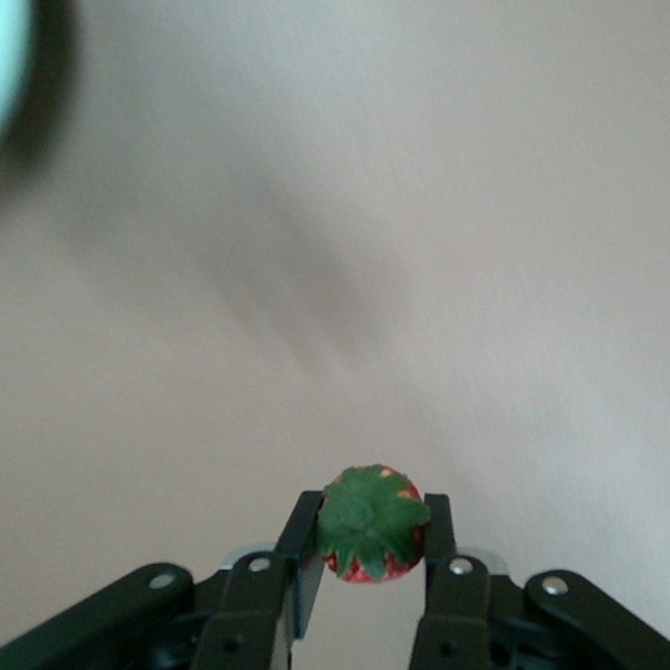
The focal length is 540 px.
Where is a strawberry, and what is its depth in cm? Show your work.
Position in the image: (373, 512)
Edge pixels: (373, 465), (373, 582)
Size in the image = 582 - 465 = 117 px
Physical size ≈ 3.1 cm
Depth = focal length · physical size / size in the image = 540 · 3.1 / 117 = 14.3 cm
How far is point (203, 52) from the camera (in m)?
0.24
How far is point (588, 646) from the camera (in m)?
0.09
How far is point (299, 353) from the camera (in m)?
0.26
